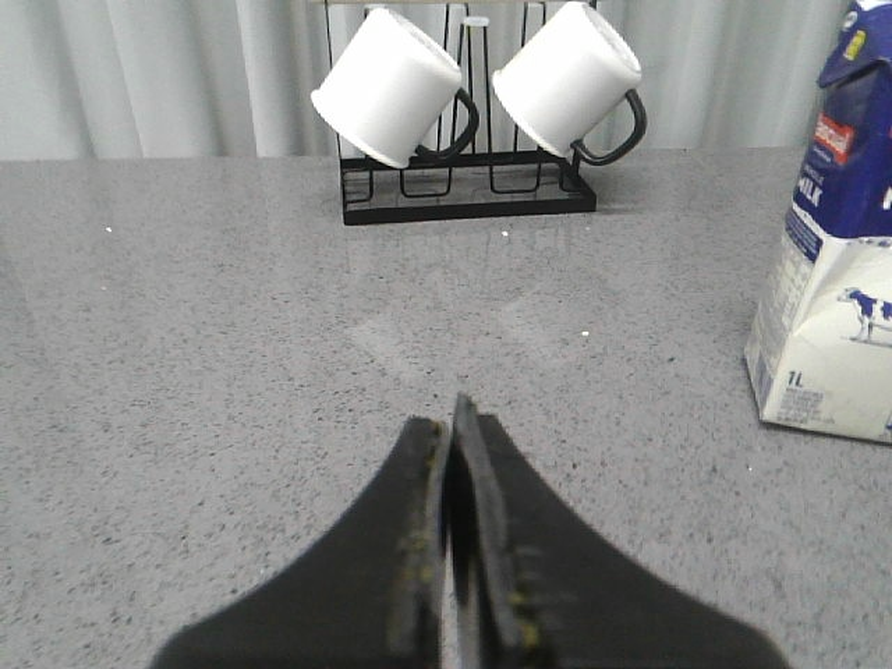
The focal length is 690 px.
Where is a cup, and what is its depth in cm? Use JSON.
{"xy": [392, 82], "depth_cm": 49.4}
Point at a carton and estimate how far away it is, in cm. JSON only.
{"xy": [818, 347], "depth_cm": 33.2}
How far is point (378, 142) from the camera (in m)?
0.517
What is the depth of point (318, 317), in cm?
45.9
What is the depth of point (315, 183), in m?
0.665
